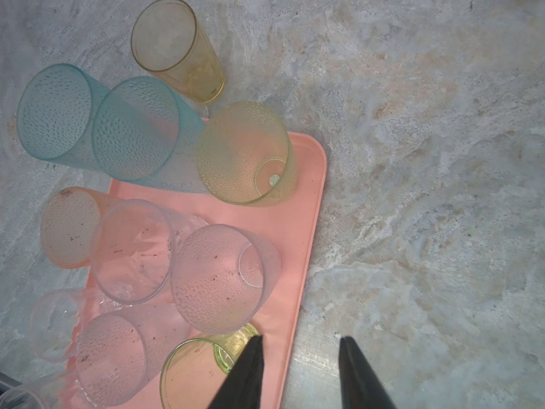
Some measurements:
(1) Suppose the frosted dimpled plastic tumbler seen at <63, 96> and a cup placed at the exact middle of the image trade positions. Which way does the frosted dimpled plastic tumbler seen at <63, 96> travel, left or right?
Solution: right
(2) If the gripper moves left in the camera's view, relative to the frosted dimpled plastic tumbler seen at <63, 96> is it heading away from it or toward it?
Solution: toward it
